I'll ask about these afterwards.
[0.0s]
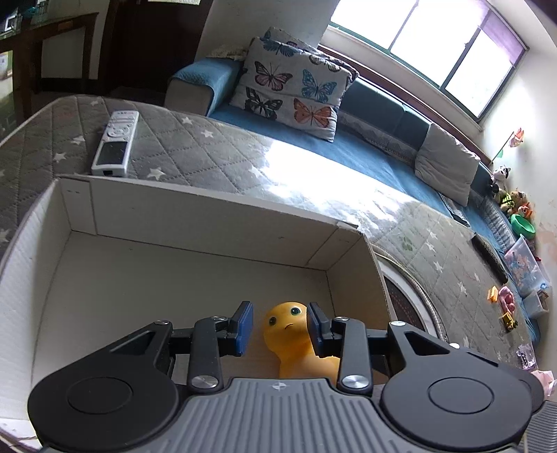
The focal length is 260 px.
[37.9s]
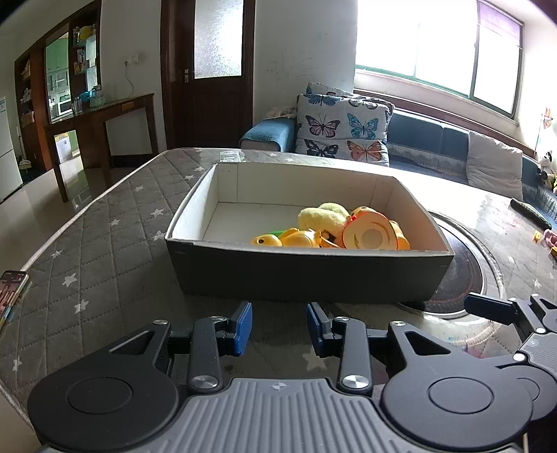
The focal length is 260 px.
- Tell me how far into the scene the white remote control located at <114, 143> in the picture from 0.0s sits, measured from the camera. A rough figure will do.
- 11 in, roughly.
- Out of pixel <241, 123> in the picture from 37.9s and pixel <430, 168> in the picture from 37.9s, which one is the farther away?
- Pixel <241, 123> in the picture from 37.9s, by depth.
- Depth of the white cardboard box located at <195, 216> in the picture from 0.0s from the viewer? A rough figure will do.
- About 8 in from the camera.
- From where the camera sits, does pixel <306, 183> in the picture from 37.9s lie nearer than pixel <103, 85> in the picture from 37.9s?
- Yes
